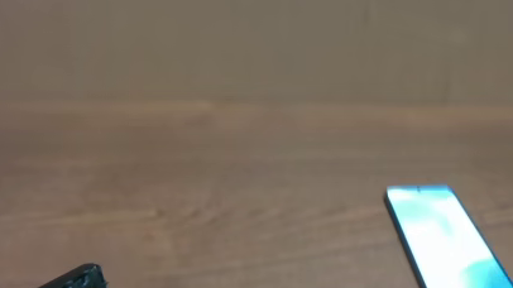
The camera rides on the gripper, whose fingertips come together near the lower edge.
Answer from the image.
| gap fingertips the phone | 28.5 cm |
